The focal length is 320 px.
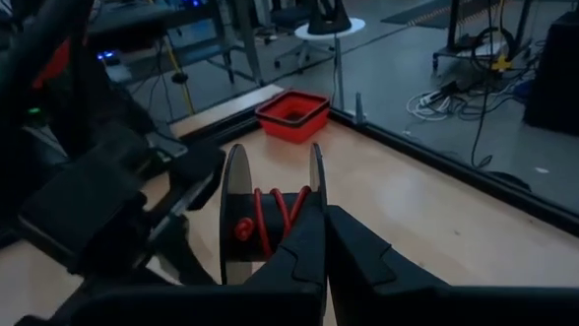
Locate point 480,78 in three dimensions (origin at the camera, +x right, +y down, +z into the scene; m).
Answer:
(1.428, -0.634, 2.359)

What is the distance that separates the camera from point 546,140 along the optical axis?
1.72 metres

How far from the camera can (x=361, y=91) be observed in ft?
8.40

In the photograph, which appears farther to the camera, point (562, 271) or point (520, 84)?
point (520, 84)

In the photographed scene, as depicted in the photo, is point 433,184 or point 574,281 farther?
point 433,184

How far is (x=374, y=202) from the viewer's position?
0.46 metres

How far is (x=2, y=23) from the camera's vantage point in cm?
23.3

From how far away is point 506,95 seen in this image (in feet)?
6.94

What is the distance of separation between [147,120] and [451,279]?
51.6 cm

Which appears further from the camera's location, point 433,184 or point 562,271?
point 433,184

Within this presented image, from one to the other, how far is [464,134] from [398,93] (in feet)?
2.28

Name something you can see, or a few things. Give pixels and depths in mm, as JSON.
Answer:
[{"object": "small spool", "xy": [270, 222], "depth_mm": 120}]

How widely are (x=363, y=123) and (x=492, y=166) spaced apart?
1.36 meters

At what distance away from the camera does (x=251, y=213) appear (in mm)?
122

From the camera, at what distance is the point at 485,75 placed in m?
2.23

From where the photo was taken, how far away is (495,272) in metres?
0.34

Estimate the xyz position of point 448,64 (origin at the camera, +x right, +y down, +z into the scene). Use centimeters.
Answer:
(135.1, -83.6, 268.3)

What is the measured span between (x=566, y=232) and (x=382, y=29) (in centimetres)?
393.7
